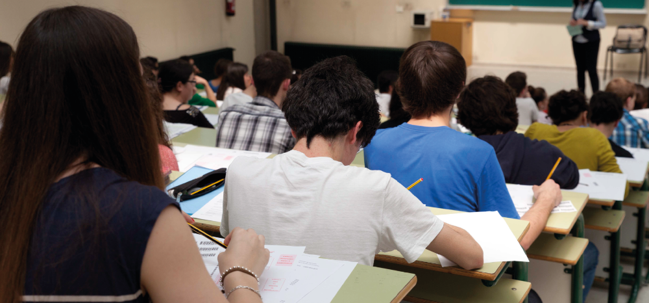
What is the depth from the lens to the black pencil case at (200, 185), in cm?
188.6
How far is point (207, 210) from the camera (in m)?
1.717
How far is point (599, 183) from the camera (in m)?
2.254
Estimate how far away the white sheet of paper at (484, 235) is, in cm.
140.1
